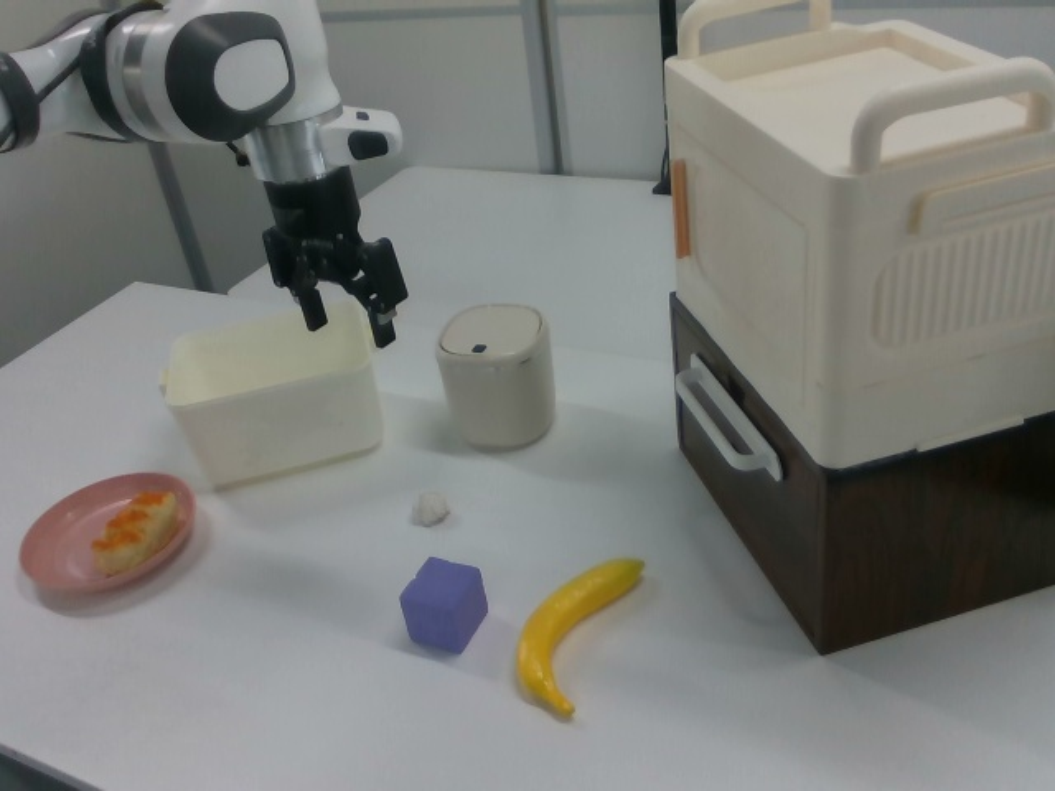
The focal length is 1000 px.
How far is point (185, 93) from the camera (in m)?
0.706
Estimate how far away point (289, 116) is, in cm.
80.2
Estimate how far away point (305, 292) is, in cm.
95.5
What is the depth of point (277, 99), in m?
0.762
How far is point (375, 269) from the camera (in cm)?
86.4
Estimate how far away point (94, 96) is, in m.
0.744
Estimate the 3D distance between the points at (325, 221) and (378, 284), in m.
0.069
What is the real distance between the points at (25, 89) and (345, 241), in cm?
26.8
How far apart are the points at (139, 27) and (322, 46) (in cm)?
14.3
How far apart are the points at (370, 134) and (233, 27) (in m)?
0.146
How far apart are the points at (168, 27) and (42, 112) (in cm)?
11.7
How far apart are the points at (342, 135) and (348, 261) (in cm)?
11.1
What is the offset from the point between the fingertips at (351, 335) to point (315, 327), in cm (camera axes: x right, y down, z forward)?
-3.9, -0.9, 2.0
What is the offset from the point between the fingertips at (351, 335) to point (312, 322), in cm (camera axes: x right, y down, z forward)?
-4.1, -1.4, 1.5
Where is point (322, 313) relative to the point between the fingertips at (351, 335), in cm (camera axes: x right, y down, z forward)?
-3.3, -2.2, 2.3
